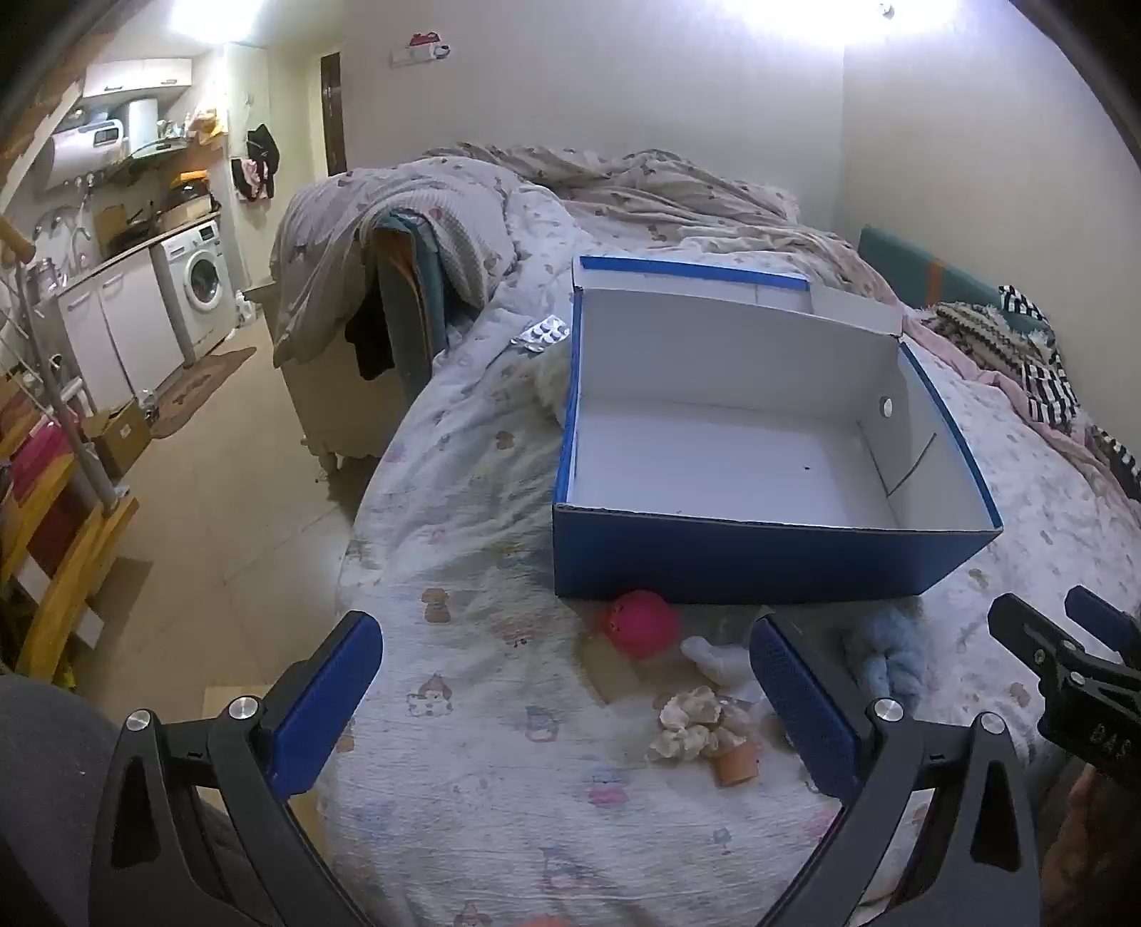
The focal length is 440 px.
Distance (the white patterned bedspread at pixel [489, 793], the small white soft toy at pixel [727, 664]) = 161 mm.
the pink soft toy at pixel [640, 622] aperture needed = 44 mm.
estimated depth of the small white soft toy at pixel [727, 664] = 244 mm.
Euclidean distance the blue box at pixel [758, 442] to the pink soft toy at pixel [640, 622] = 242 mm.
